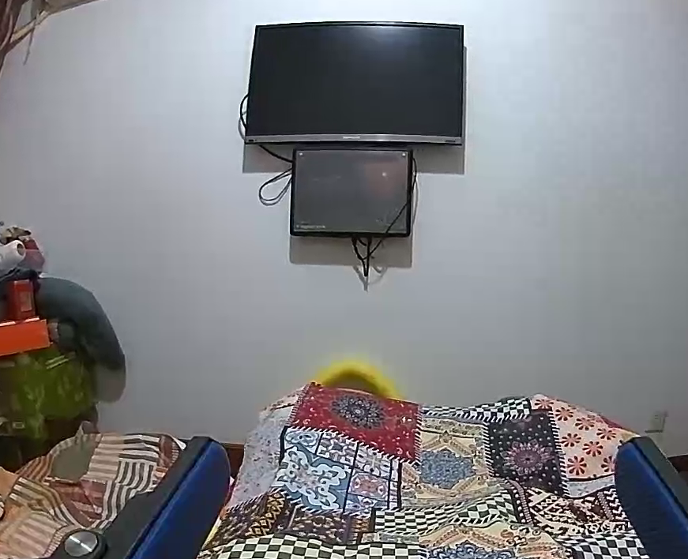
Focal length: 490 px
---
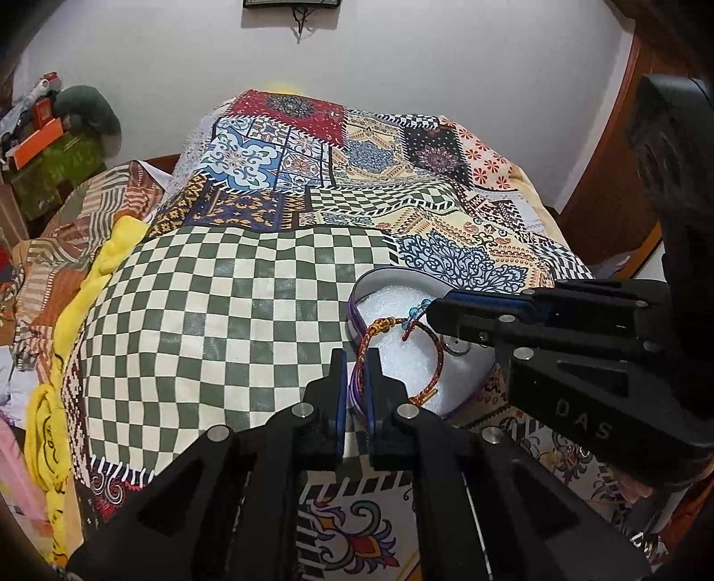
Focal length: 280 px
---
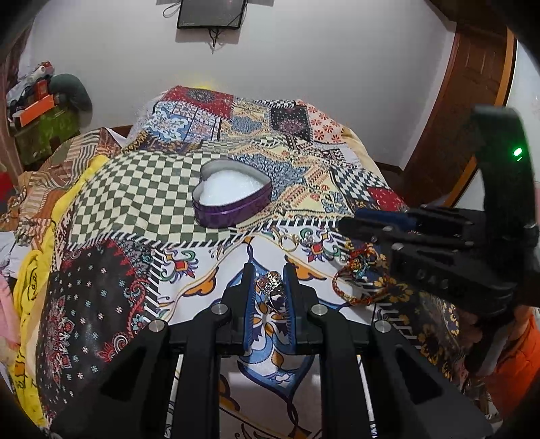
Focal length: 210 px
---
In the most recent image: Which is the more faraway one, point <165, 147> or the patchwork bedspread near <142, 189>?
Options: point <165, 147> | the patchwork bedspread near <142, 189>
point <165, 147>
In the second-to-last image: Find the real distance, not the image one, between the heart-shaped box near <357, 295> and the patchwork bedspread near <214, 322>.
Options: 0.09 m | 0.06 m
0.09 m
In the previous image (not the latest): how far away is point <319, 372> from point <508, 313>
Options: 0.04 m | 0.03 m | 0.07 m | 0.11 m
0.11 m
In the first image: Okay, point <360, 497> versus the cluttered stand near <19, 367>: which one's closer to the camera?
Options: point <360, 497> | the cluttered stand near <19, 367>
point <360, 497>
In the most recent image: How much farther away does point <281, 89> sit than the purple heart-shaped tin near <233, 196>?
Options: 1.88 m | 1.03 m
1.03 m
